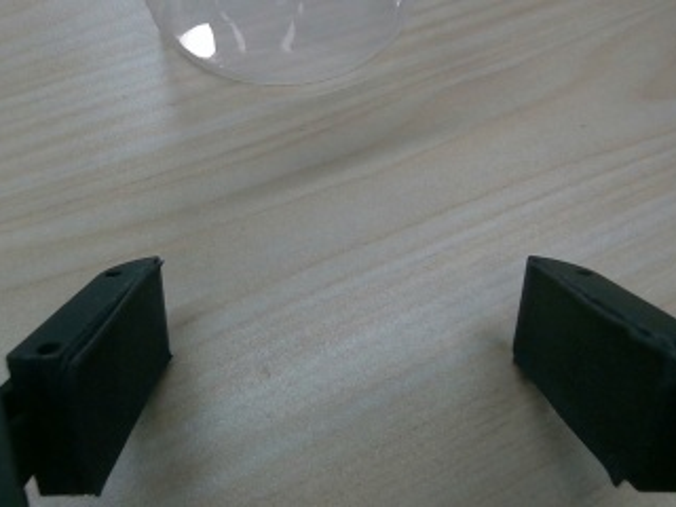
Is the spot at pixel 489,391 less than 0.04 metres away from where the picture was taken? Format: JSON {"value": false}
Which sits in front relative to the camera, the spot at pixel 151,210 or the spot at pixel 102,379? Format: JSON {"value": "spot at pixel 102,379"}
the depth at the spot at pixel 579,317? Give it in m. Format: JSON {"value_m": 0.08}
